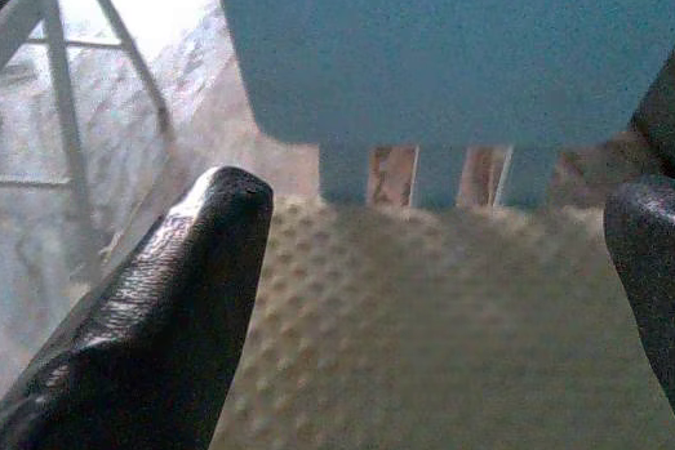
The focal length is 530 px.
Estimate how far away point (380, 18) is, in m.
0.381
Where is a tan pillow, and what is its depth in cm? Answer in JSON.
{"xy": [438, 341], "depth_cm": 39.7}
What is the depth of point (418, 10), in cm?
38.1
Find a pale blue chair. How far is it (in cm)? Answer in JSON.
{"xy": [460, 18], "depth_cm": 38.9}
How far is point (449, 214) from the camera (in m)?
0.489
